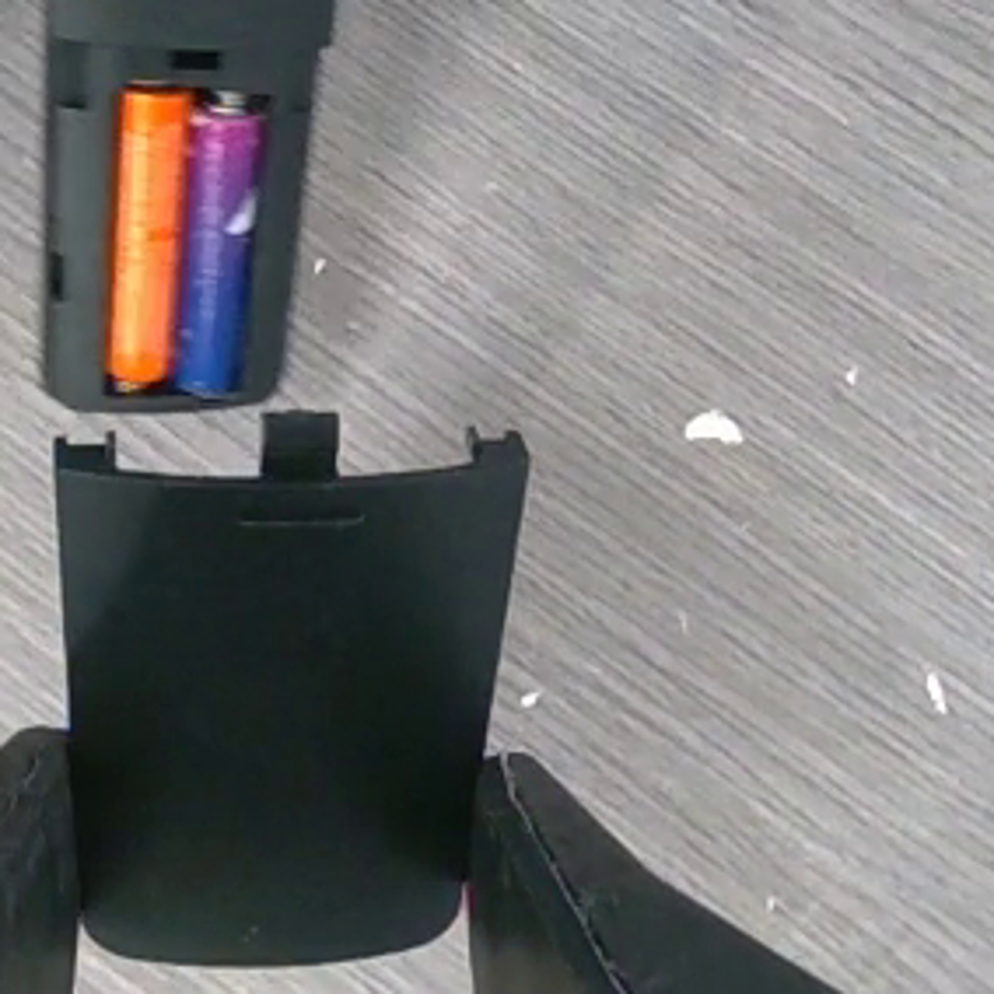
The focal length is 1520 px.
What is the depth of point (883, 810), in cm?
29.0
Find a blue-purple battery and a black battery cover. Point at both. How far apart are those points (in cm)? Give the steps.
Blue-purple battery: pixel (229, 243), depth ≈ 21.1 cm
Black battery cover: pixel (281, 684), depth ≈ 13.3 cm
Offset across the image ≈ 5.8 cm
Depth offset = 21.1 - 13.3 = 7.8 cm
Straight-line distance = sqrt(offset across the image^2 + depth offset^2) = sqrt(5.8^2 + 7.8^2) = 9.7 cm
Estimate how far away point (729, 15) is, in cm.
28.6
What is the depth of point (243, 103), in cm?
20.3
